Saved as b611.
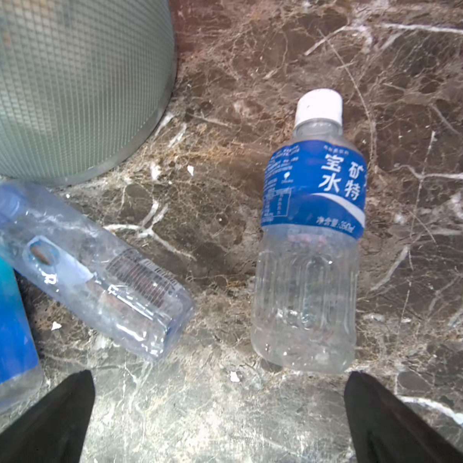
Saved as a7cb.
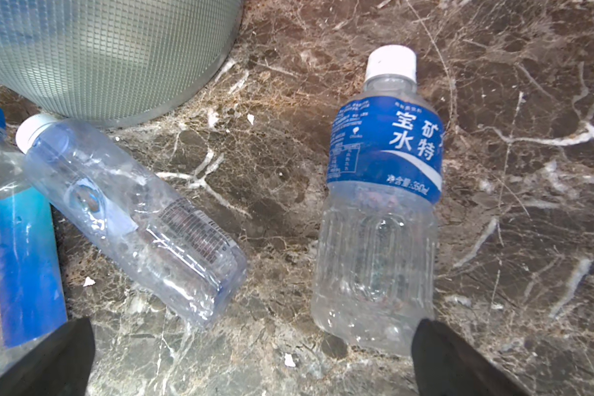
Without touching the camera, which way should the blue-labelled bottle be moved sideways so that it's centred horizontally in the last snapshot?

right

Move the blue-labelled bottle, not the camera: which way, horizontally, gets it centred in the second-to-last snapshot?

left

